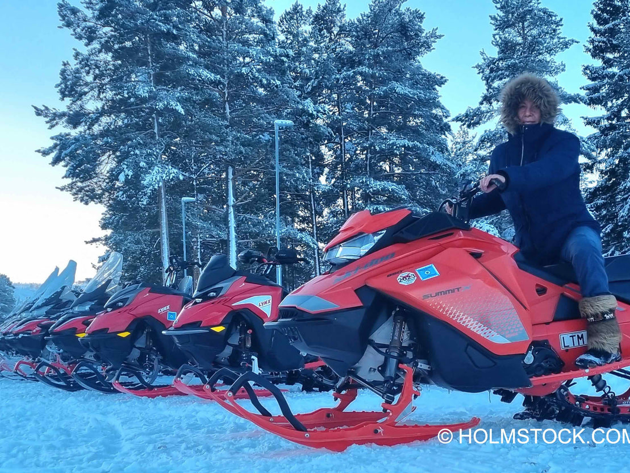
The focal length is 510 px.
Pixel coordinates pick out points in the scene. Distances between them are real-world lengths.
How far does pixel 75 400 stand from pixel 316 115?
52.6 feet

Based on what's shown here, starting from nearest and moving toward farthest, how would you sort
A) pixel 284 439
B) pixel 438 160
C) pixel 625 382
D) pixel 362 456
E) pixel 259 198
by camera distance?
pixel 362 456 → pixel 284 439 → pixel 625 382 → pixel 438 160 → pixel 259 198

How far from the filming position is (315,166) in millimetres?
22979

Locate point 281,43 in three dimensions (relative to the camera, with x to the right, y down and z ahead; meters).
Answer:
(-1.47, -8.58, 22.76)

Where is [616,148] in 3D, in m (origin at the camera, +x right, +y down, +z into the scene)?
(9.74, -2.84, 16.03)

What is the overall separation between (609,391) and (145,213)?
2055 cm

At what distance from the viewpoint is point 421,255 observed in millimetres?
2657

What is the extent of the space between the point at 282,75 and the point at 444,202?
20.0m

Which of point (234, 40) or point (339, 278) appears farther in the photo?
point (234, 40)

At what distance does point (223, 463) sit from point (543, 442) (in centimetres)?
169

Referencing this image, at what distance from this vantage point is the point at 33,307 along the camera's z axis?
11391 mm

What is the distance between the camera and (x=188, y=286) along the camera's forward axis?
7909 millimetres

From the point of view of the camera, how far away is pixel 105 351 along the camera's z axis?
20.6ft

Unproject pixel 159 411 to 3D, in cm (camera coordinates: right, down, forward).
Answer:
(-142, 160, 475)

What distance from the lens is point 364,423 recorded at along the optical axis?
2668 millimetres

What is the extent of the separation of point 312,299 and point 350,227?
1.73ft

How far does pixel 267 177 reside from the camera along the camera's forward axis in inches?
859

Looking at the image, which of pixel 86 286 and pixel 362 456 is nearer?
pixel 362 456

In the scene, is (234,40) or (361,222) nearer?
(361,222)

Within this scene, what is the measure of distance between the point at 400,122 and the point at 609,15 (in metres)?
8.23

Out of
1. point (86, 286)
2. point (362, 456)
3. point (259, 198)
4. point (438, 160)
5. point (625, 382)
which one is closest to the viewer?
point (362, 456)

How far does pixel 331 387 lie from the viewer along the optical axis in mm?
5951

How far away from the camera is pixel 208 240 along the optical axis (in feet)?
26.1
